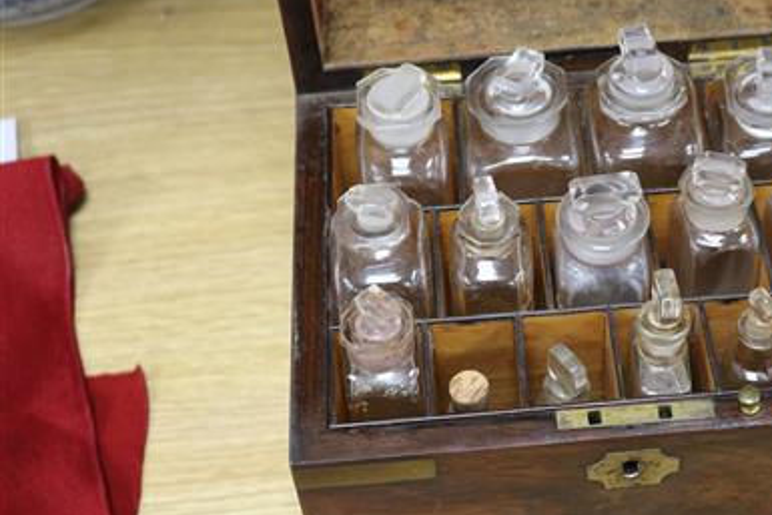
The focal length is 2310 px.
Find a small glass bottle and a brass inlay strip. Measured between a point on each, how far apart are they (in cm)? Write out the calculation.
Small glass bottle: at (644, 113), depth ≈ 92.7 cm
Brass inlay strip: at (636, 413), depth ≈ 84.9 cm
Difference across the image ≈ 11.4 cm
Depth difference = 92.7 - 84.9 = 7.8 cm
Straight-line distance = √(difference across the image² + depth difference²) = √(11.4² + 7.8²) = 13.8 cm
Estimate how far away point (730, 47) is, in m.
0.97
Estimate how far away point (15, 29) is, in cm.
114.8
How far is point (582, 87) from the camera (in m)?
0.97
